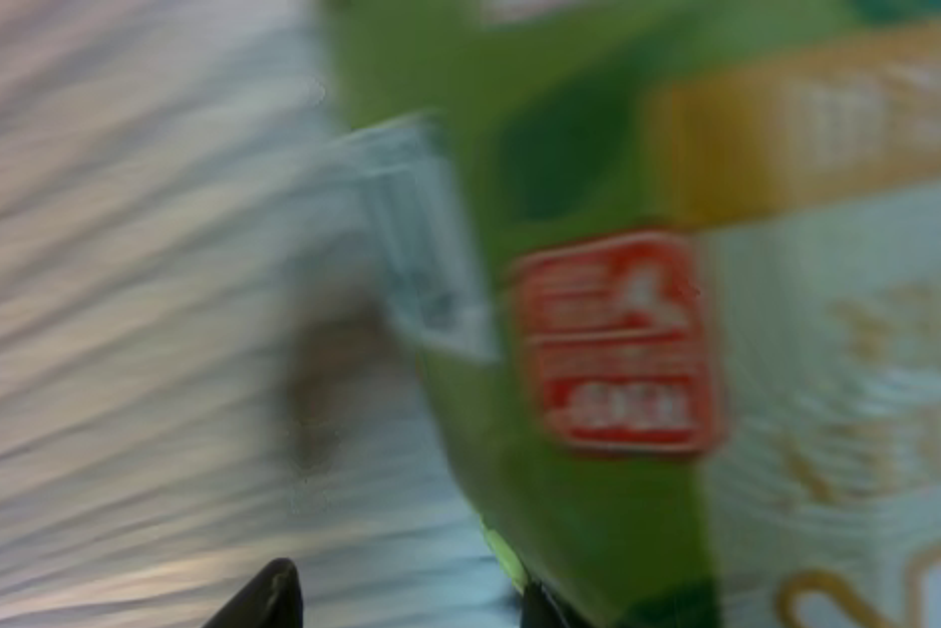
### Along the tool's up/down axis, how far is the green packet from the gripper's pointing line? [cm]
Up 6.0 cm

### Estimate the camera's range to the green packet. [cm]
6.0 cm

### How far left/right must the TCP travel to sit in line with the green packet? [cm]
Right 2.8 cm

